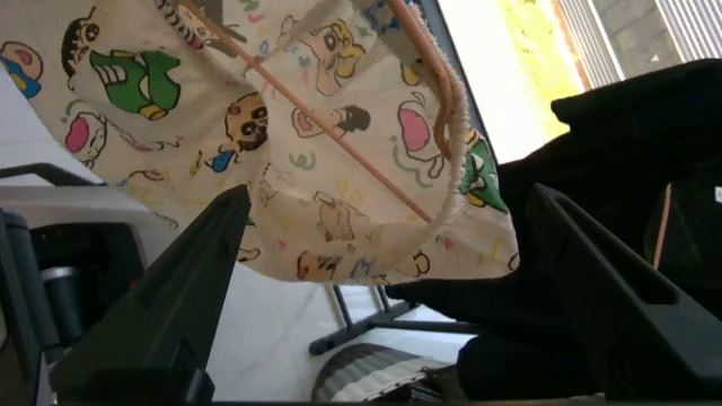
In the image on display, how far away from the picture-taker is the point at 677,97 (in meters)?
0.467
